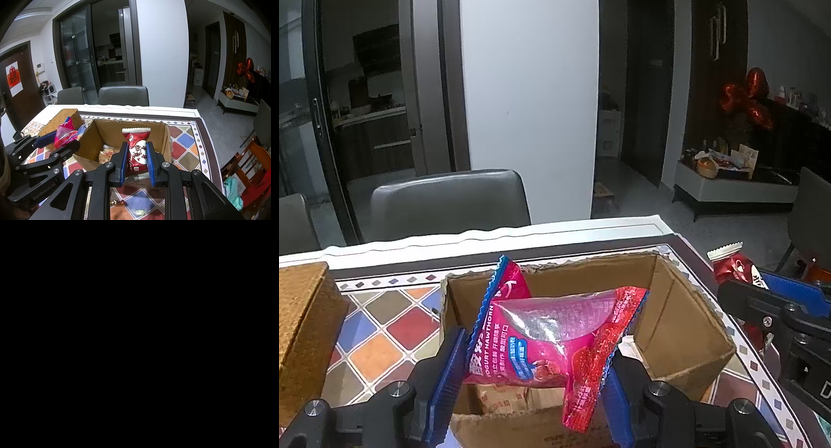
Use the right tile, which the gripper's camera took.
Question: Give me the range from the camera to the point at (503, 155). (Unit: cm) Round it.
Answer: Looking through the camera, the point at (503, 155) is about 132cm away.

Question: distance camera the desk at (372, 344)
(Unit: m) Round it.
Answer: The depth of the desk at (372, 344) is 0.35m.

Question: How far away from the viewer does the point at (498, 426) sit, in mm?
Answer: From the lens, the point at (498, 426) is about 155mm away.

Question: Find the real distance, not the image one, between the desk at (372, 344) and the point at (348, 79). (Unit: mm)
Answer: The segment joining the desk at (372, 344) and the point at (348, 79) has a length of 3687mm.

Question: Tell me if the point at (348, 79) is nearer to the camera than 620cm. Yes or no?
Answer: yes

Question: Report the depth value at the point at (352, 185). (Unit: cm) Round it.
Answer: The camera is separated from the point at (352, 185) by 276cm.

